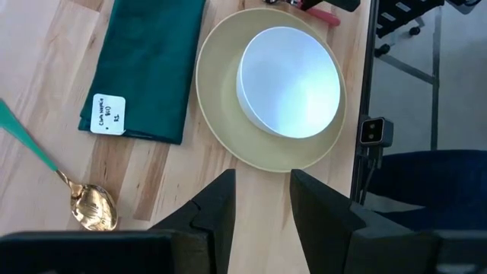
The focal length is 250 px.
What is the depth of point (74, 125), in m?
0.30
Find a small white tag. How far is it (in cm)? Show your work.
Position in the image: (106, 114)
Endpoints: (106, 134), (109, 95)
Size in the image = √((109 - 106)² + (134 - 95)²) = 39 px
Physical size ≈ 5.0 cm
Depth = focal length · physical size / size in the image = 250 · 5.0 / 39 = 32.1 cm
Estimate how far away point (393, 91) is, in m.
1.77
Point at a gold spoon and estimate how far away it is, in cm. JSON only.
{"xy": [90, 205], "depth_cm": 27.9}
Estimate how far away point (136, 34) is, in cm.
32.9
